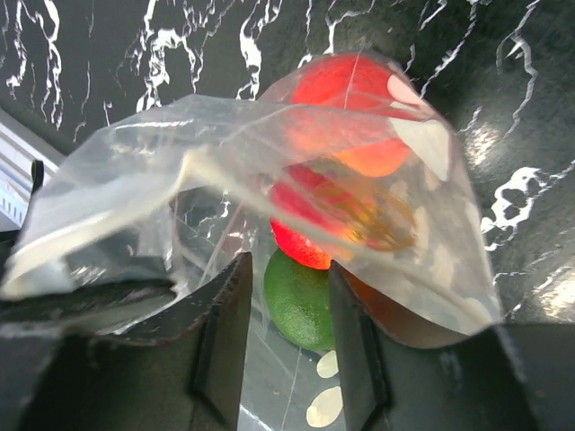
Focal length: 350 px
the spot at column 72, row 285 z-depth: 90 millimeters
depth order the spot at column 143, row 96 vs the spot at column 146, row 260 - farther: The spot at column 143, row 96
the spot at column 551, row 180 vs the spot at column 136, row 268 closest: The spot at column 136, row 268
the spot at column 180, row 338 z distance from camera: 65 millimeters
viewer distance to the spot at column 342, row 335: 104 millimeters
